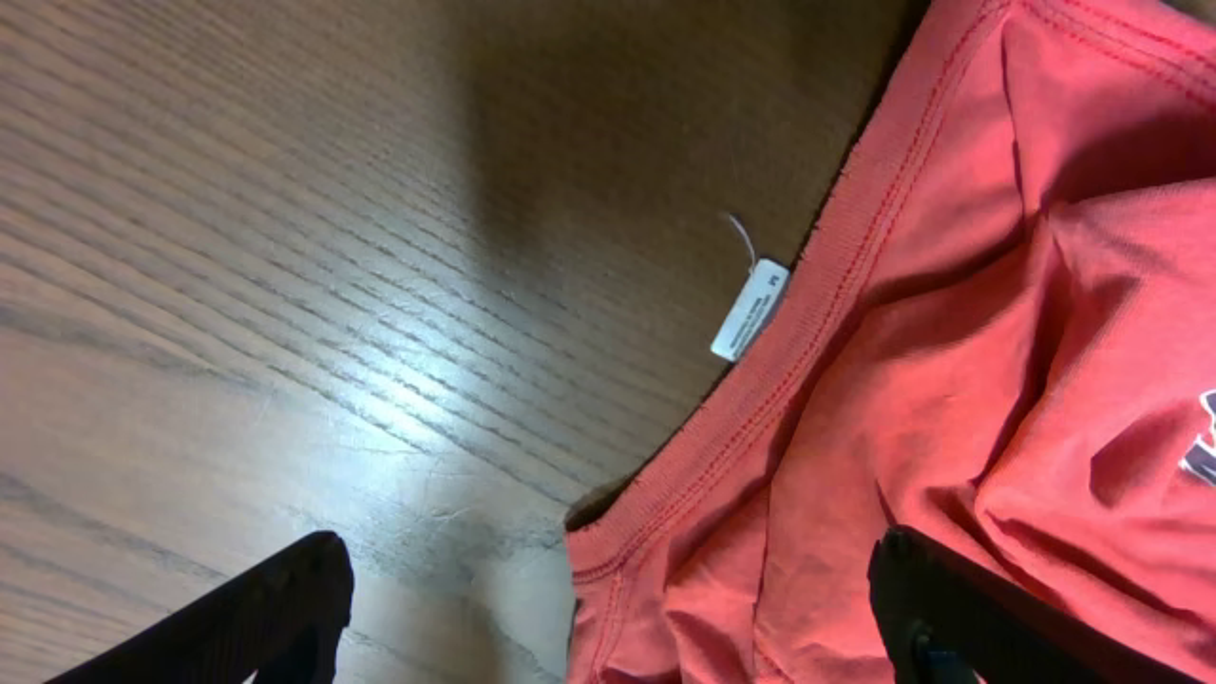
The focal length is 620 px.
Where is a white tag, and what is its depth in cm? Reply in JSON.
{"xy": [757, 301], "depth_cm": 18.6}
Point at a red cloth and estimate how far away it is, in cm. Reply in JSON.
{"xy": [956, 399], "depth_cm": 17.2}
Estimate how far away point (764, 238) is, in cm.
18.1
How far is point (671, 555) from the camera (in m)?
0.208
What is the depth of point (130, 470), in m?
0.181
